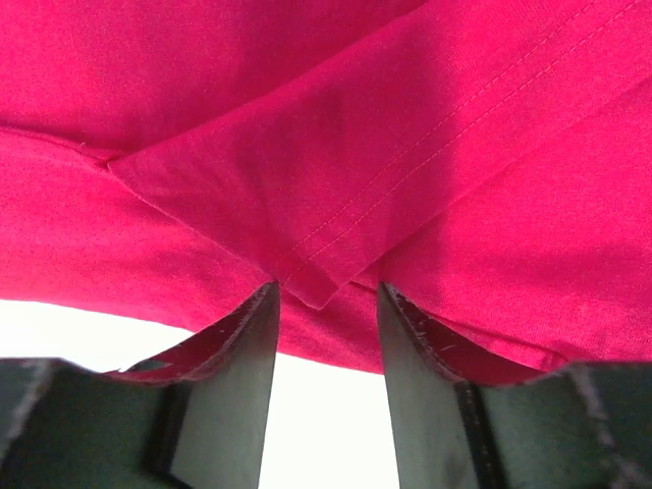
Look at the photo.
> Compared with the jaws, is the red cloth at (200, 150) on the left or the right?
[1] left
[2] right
[1] left
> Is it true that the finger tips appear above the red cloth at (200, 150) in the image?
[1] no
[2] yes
[1] no
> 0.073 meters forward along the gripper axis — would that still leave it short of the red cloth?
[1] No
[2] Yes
[1] No
